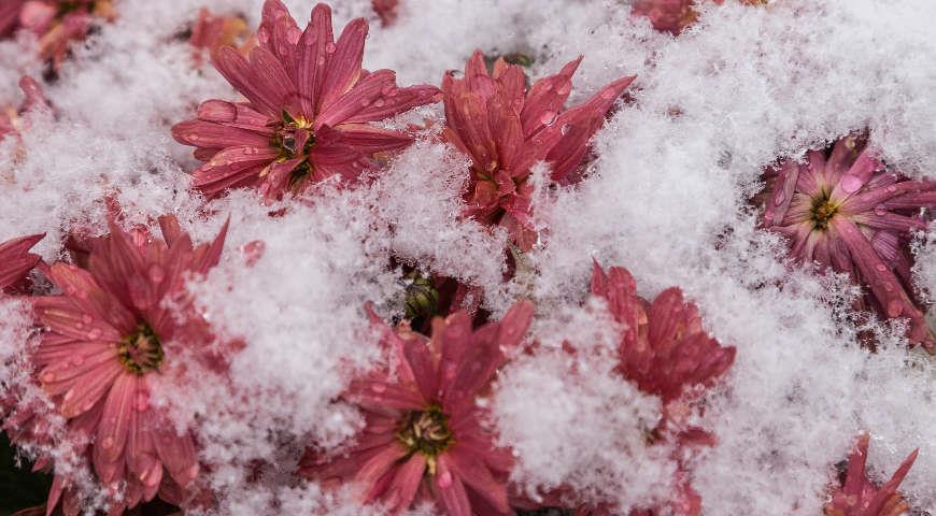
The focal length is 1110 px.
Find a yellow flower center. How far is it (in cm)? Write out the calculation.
Pixel: (426, 434)
Opposite edges: (422, 411), (434, 473)
Apparent size = sqrt((434 - 422)^2 + (473 - 411)^2) = 63 px
Physical size ≈ 1.2 cm
Distance from the camera = focal length * physical size / apparent size = 1110 * 1.2 / 63 = 21.1 cm
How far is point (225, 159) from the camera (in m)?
0.225
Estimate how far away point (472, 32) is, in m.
0.288
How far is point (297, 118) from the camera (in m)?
0.234
